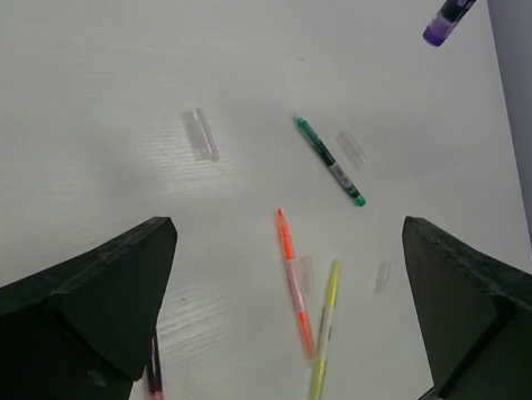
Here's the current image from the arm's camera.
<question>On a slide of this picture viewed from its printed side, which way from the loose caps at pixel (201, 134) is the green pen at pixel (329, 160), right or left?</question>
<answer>right</answer>
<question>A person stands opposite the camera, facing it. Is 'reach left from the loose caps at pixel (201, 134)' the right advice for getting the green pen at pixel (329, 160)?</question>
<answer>yes</answer>
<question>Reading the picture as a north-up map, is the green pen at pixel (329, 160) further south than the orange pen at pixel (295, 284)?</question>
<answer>no</answer>
